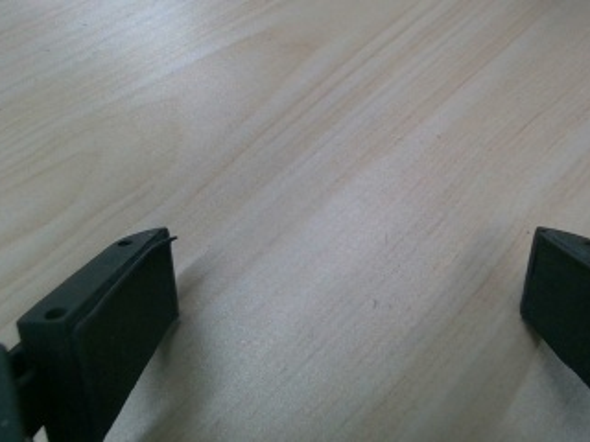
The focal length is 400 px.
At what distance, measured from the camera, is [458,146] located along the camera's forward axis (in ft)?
0.412

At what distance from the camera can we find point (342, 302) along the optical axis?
0.340ft

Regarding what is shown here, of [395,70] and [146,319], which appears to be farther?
[395,70]

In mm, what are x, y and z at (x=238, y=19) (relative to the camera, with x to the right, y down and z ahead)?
(-22, -79, 156)

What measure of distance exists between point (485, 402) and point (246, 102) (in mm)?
112

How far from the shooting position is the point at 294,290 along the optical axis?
106mm

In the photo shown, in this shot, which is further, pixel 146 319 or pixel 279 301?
pixel 279 301

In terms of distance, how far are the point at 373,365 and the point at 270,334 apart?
0.026m

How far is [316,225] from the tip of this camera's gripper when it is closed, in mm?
10

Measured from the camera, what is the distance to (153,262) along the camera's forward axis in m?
0.080

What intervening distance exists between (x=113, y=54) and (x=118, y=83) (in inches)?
0.64

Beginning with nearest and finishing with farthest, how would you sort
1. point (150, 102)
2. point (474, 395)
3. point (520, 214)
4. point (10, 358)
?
1. point (10, 358)
2. point (474, 395)
3. point (520, 214)
4. point (150, 102)

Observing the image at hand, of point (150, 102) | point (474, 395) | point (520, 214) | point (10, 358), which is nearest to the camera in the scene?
point (10, 358)

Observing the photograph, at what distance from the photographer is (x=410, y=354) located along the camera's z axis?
0.319 feet

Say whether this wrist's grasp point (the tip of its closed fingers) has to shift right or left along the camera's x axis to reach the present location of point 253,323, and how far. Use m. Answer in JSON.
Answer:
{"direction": "left", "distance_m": 0.024}

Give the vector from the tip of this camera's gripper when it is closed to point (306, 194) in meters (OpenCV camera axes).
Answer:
(-0.010, -0.015, 0.006)

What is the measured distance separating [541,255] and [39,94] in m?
0.160

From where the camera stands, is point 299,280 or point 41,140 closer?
point 299,280

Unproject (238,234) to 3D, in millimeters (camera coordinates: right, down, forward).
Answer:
(-16, 4, 114)

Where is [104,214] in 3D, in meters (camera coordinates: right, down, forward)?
(-0.055, -0.002, 0.118)

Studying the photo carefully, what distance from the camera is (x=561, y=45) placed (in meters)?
0.146

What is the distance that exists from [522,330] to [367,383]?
0.042m

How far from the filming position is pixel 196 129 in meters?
0.132

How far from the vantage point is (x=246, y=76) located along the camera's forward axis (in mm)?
142

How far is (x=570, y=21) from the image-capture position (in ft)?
0.500

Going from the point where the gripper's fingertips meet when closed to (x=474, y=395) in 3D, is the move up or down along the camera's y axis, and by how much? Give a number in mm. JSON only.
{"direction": "down", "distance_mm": 34}

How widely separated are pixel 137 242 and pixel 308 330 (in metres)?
0.047
